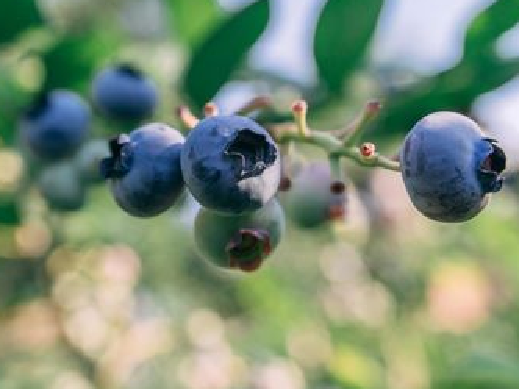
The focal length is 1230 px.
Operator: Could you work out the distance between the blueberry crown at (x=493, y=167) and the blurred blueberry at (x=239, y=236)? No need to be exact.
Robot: Around 0.04 m.
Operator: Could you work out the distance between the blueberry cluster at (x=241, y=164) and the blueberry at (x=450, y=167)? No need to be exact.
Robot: Around 0.03 m.
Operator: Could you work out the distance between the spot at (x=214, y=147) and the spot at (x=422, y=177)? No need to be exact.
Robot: Around 0.03 m.
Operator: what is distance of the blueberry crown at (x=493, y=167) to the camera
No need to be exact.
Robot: Around 0.17 m.
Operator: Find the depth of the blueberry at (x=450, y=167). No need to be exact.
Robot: Around 0.17 m.
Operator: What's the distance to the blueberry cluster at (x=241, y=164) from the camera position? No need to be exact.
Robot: Around 0.17 m.
